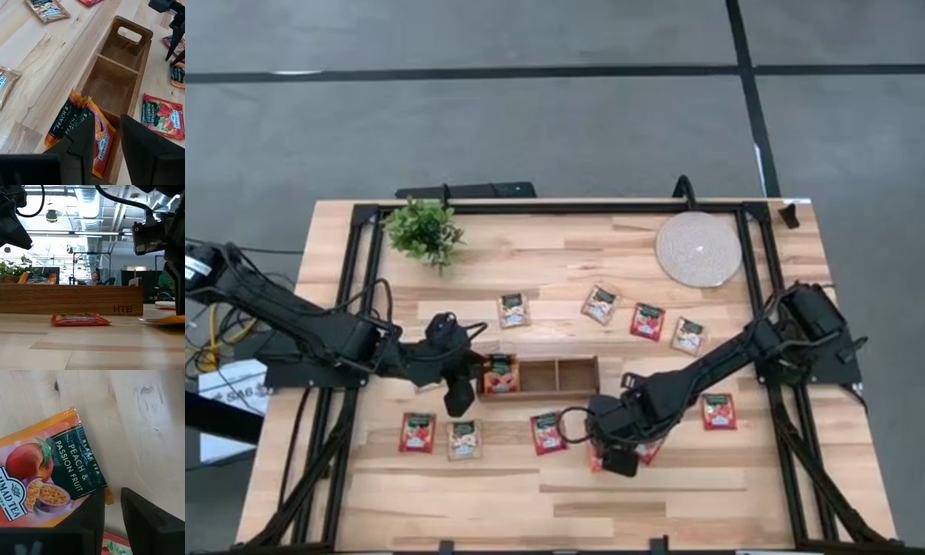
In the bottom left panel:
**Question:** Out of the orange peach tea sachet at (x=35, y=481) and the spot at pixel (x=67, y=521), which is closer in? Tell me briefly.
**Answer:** The spot at pixel (x=67, y=521) sits closer.

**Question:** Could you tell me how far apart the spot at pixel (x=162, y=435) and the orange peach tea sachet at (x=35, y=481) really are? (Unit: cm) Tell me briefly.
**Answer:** My estimate is 8.1 cm.

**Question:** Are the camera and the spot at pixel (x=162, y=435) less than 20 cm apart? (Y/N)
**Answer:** Y

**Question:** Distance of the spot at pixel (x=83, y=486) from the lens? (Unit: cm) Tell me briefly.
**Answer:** About 9.9 cm.

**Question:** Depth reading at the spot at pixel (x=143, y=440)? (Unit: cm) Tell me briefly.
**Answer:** Looks like 10.1 cm.

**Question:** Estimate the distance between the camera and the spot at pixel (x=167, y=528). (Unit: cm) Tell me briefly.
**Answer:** Approximately 5.6 cm.

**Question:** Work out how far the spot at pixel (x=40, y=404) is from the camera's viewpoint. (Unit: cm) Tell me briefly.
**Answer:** Depth: 10.5 cm.

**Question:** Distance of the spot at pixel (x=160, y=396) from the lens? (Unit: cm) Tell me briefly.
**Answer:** Depth: 9.7 cm.

